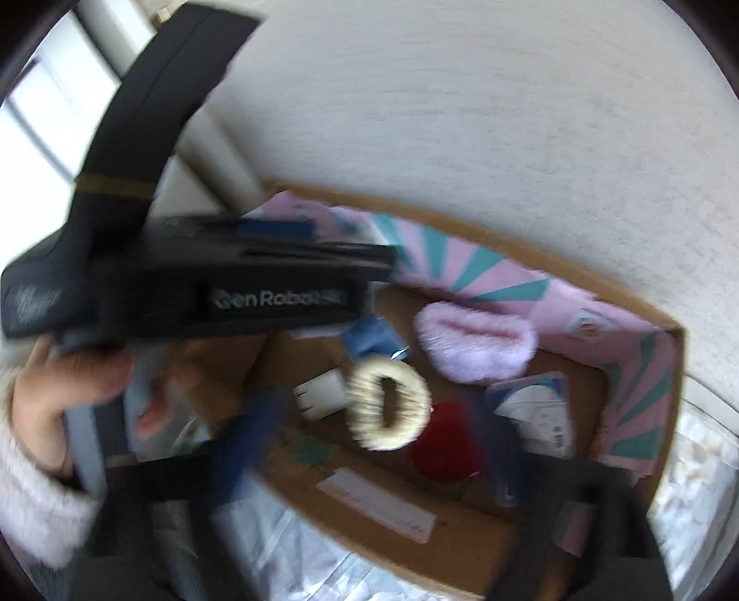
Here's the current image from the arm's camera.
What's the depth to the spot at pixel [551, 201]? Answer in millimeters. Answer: ~115 millimeters
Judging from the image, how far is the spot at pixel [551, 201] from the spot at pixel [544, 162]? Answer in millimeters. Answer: ~24 millimeters
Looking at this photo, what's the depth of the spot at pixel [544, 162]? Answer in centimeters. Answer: ~9.9 centimeters
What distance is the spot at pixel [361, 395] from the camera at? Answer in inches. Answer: ~4.8 inches
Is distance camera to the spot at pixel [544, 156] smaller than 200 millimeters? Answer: Yes
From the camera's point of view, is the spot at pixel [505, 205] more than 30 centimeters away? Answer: No
